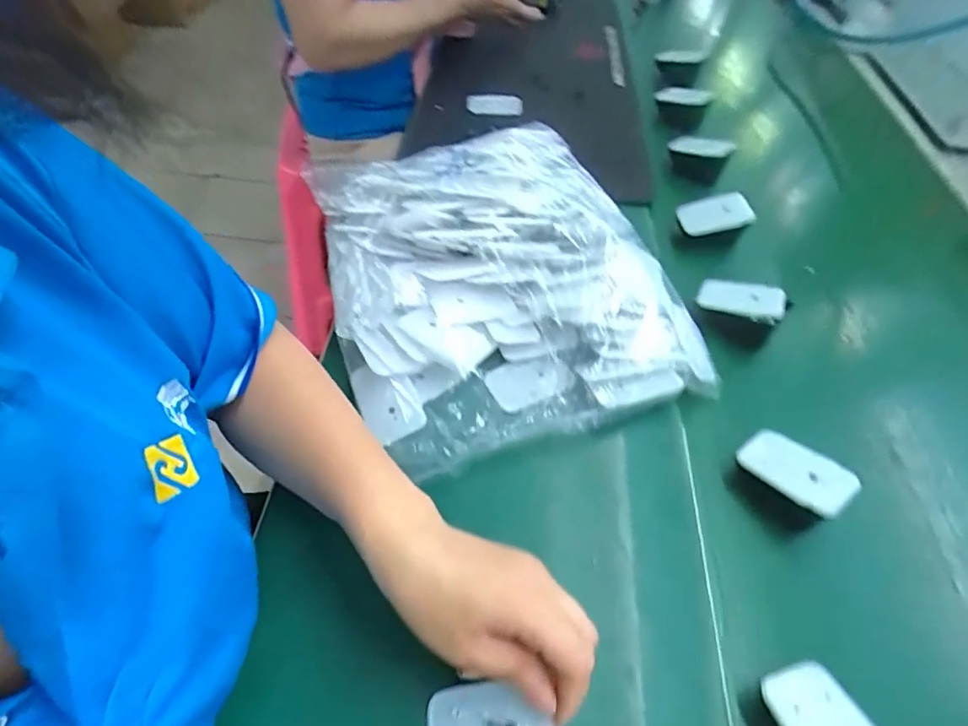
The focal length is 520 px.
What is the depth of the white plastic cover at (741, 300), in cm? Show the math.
Edge pixels: (697, 292), (786, 307)
Actual span ≈ 8.1 cm
Span in pixels = √((786 - 697)² + (307 - 292)²) = 90 px
Depth = focal length × actual span / span in pixels = 520 × 8.1 / 90 = 46.8 cm
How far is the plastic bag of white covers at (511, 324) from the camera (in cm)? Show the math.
Edge pixels: (356, 405), (687, 308)
Actual span ≈ 30.0 cm
Span in pixels = √((687 - 356)² + (405 - 308)²) = 345 px
Depth = focal length × actual span / span in pixels = 520 × 30.0 / 345 = 45.2 cm
